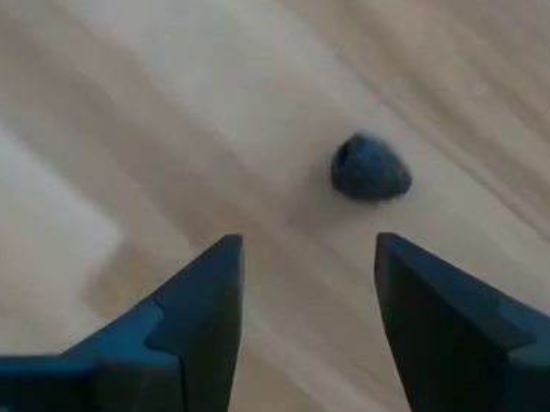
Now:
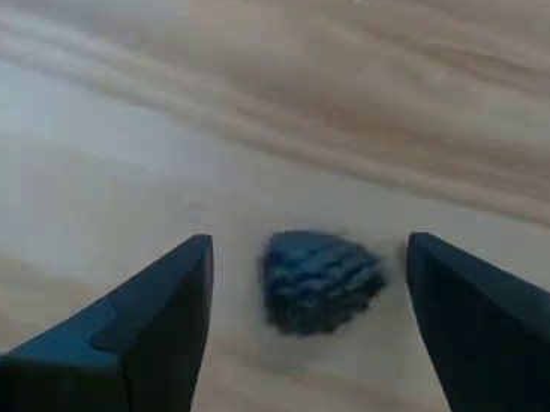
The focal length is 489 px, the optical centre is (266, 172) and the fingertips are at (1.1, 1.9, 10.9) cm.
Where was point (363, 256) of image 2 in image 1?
[399, 166]
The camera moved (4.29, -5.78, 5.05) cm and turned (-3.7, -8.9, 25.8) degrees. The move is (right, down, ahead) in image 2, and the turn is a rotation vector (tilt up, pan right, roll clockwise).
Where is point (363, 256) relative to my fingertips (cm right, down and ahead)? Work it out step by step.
Same point in image 1: (399, 166)
Lens distortion: small
Corrected for the turn = (399, 166) rotated by (3.7, 8.9, -25.8) degrees = (459, 56)
Shift in y = 56 − 256 = -200 px
Pixels from centre = 56 − 172 = -116 px
Depth = (focal length × move down − pixels from centre × move ahead) ÷ shift = (489 × (-5.78) − (-116) × 5.05) ÷ (-200) = (-2826.42 − (-585.8)) ÷ (-200) = -2240.62 ÷ (-200) = 11.2 cm
Right of the camera = (x − centre x) × depth ÷ focal length = (363 − 266) × 11.2 ÷ 489 = 2.2 cm
Down from the camera = (y − centre y) × depth ÷ focal length = (256 − 172) × 11.2 ÷ 489 = 1.9 cm
Offset = (right, down, depth) − fingertips = (2.2, 1.9, 11.2) − (1.1, 1.9, 10.9) = (1.1, 0.0, 0.3) cm
Between the fingers? yes
